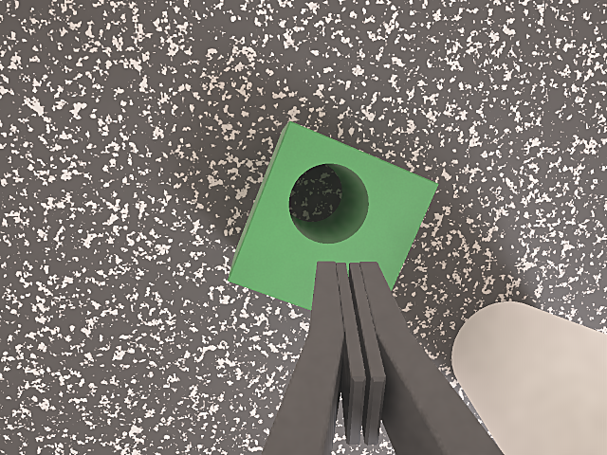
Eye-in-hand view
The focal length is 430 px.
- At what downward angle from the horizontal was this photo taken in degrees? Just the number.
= 79
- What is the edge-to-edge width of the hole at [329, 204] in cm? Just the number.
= 2.9
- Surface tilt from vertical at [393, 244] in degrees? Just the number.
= 90
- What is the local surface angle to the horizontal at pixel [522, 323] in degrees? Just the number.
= 84
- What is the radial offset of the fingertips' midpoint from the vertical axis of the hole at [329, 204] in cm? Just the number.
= 1.4
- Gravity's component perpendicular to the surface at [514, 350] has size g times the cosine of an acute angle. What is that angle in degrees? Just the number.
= 84
